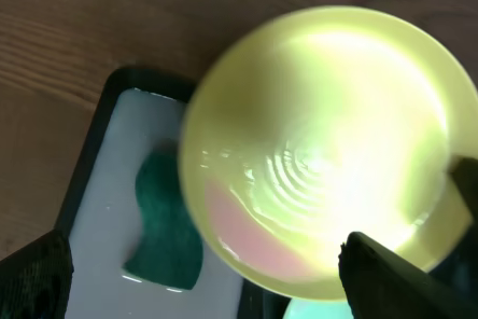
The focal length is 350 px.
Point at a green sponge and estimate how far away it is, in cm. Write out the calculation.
Pixel: (165, 263)
Endpoints: (160, 284), (176, 167)
Size in the image = sqrt((176 - 160)^2 + (284 - 167)^2) = 118 px
Actual size: about 10.2 cm
Depth = focal length * actual size / size in the image = 350 * 10.2 / 118 = 30.3 cm
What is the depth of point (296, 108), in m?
0.222
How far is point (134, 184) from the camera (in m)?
0.347
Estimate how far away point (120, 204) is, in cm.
34.0
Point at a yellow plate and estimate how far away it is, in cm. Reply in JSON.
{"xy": [335, 114], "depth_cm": 22.3}
